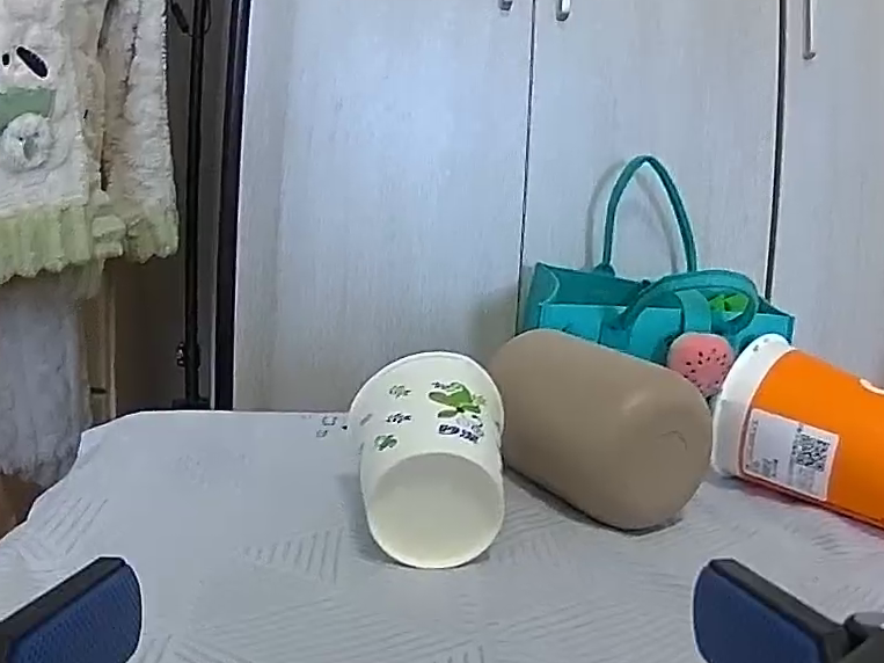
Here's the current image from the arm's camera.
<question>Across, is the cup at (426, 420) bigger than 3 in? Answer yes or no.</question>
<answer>no</answer>
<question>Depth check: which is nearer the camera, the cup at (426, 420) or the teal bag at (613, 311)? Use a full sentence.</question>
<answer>Between the teal bag at (613, 311) and the cup at (426, 420), the nearer to the camera turns out to be the cup.</answer>
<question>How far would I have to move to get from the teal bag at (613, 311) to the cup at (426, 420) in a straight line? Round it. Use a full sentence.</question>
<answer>The vector from the teal bag at (613, 311) to the cup at (426, 420) has a length of 0.57 m.</answer>
